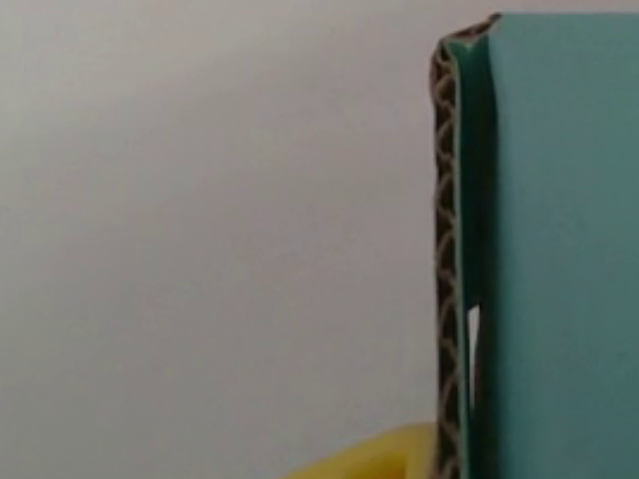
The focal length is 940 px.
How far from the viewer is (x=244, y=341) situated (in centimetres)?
16.7

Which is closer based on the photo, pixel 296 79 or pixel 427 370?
pixel 427 370

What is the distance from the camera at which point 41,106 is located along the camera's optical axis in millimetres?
202

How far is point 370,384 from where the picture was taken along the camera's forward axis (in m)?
0.160

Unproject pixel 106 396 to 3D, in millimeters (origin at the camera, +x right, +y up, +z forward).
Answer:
(-34, -25, 164)

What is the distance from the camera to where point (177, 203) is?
18.5cm

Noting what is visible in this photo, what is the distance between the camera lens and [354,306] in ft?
0.553

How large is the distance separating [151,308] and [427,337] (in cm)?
4.9

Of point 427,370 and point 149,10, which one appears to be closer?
point 427,370

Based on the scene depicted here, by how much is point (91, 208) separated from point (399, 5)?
81 millimetres

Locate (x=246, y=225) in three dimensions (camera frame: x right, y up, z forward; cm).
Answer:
(-1.3, 0.3, 18.1)

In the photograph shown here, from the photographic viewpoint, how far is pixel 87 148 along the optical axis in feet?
0.638

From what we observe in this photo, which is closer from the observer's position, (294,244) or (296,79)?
(294,244)

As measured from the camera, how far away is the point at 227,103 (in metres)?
0.199

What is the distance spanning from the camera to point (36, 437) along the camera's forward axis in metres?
0.161

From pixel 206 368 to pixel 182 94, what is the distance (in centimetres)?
6.4

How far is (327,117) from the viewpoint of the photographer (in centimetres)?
19.4

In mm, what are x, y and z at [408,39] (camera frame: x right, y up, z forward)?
(20, 45, 206)

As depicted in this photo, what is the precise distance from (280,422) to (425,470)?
0.077 meters

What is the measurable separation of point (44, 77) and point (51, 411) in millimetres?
78
